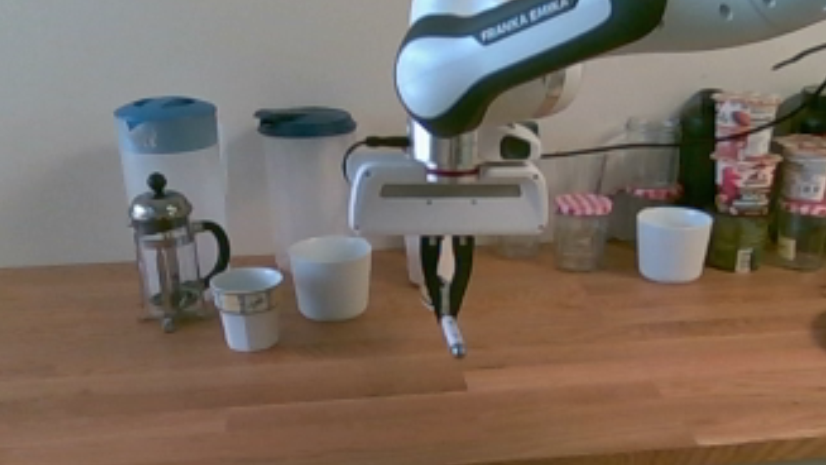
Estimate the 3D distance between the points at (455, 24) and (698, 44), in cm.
19.2
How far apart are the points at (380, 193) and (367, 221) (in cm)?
3.0
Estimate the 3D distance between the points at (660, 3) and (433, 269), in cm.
40.7
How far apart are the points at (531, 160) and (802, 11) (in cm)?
34.8
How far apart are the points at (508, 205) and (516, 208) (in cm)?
0.8
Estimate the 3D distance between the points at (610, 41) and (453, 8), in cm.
23.0
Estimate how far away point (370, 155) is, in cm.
99.0
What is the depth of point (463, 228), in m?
1.02
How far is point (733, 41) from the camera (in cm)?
72.8
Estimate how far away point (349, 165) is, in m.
0.99
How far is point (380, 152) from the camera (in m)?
0.99
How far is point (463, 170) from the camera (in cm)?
98.3
